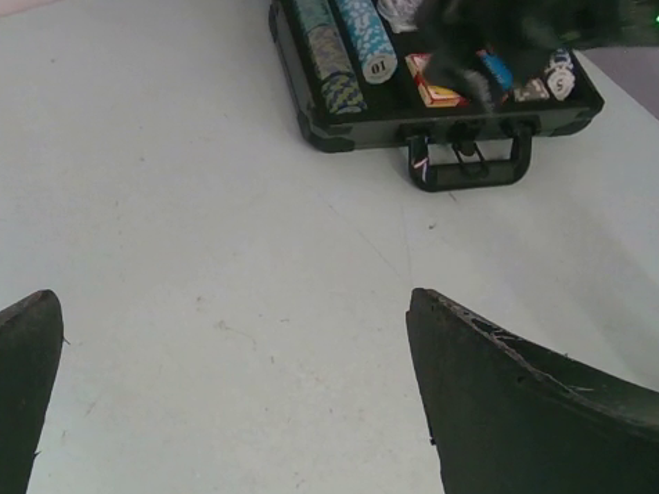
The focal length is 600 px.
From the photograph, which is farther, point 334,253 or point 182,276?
point 334,253

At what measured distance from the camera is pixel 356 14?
64.6cm

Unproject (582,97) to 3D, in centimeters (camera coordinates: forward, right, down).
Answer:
(69.3, 27.2, -16.4)

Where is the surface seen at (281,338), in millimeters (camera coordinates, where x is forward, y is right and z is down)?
(512, -43, 78)

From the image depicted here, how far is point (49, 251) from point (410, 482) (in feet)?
1.168

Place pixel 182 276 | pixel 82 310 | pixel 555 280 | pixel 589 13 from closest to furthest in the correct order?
pixel 589 13 < pixel 82 310 < pixel 182 276 < pixel 555 280

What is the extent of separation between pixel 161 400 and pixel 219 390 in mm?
47

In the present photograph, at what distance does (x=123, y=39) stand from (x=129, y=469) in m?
0.457

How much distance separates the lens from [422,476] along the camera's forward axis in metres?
0.487

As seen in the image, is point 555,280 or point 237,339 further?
point 555,280

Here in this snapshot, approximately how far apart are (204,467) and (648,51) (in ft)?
2.417

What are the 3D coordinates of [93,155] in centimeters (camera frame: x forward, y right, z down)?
(55.2, -23.0, -8.9)

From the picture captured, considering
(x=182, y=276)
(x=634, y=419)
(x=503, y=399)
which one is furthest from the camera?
(x=182, y=276)

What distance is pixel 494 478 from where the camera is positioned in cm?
10.5

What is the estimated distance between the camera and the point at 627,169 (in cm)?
72.2

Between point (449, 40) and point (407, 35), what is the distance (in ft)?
0.989

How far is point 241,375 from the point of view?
1.598ft

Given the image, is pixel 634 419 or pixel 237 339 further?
pixel 237 339

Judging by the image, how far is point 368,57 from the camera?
627 mm

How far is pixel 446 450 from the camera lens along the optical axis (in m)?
0.129

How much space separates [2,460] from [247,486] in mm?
370

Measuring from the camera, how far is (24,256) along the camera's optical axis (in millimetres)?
485

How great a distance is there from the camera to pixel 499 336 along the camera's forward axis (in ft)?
0.377
